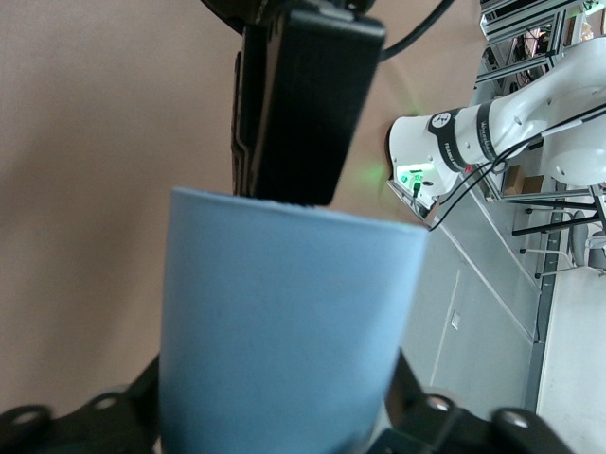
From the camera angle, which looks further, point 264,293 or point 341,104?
point 341,104

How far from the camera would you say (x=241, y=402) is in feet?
0.312

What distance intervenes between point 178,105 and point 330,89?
1.363 feet

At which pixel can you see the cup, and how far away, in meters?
[284, 323], 0.090 meters

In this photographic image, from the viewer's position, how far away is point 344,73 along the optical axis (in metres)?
0.116

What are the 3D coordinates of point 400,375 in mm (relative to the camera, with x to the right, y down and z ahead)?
(33, 51, 127)

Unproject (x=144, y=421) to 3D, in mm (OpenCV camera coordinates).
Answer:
(-40, 48, 91)

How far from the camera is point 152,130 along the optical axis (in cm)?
45.5

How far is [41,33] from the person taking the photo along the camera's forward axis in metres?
0.379

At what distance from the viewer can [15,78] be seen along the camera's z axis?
36.4cm

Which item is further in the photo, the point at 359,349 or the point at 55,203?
the point at 55,203

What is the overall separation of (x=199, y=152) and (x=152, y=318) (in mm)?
223

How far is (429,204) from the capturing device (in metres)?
0.878

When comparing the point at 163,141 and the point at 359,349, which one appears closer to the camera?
the point at 359,349

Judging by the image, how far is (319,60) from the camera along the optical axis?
0.372 ft

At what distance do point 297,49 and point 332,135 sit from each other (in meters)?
0.031

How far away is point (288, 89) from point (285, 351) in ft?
0.263

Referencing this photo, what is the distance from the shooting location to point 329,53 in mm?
112
